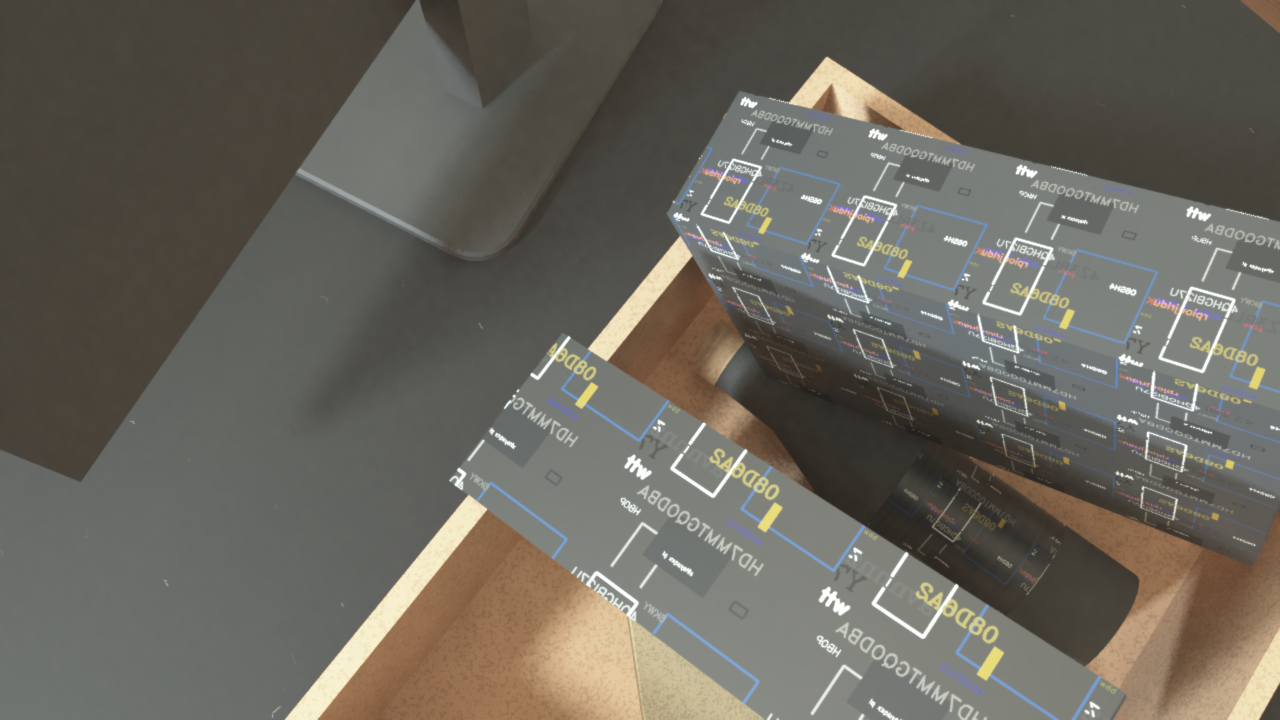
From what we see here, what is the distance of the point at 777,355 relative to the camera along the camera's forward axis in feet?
1.651

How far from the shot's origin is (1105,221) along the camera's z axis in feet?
1.166

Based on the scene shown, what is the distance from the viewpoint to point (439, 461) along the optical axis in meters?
0.577

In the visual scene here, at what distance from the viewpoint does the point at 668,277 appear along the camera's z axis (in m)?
0.481

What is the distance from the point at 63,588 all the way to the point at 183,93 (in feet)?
0.926

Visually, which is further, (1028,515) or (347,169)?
(347,169)

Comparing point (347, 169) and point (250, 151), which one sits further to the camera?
point (347, 169)

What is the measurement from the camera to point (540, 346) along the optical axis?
59.6cm

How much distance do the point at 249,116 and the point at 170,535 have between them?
229 millimetres

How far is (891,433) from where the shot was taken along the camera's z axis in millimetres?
522

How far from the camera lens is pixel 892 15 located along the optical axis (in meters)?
0.661

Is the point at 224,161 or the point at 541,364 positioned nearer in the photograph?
the point at 541,364

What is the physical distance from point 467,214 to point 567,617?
0.223 m

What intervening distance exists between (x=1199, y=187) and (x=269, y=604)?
0.556 meters

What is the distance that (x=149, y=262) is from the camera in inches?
17.53

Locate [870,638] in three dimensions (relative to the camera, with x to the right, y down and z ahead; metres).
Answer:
(0.069, 0.083, 0.331)

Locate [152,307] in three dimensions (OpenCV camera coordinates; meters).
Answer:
(-0.204, -0.022, 0.463)

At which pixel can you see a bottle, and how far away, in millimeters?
[936,507], 512 millimeters
